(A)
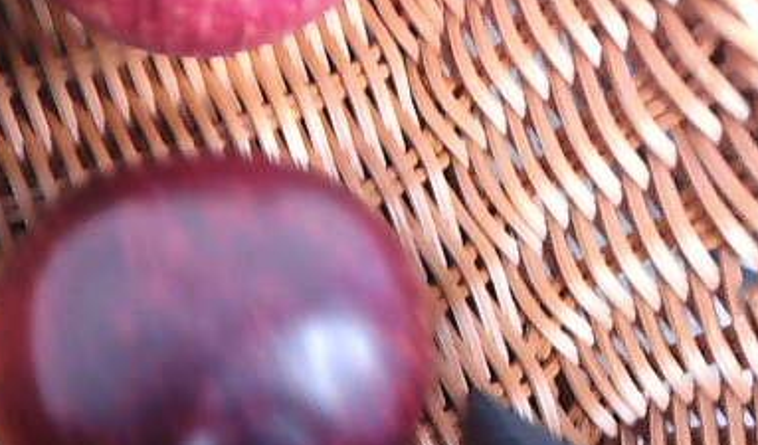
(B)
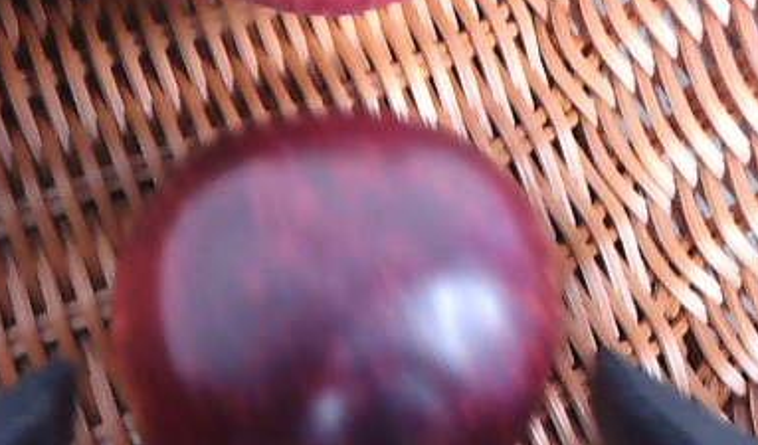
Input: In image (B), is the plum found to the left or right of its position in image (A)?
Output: right
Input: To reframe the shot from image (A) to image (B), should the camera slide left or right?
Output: left
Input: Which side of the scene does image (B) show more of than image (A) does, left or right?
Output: left
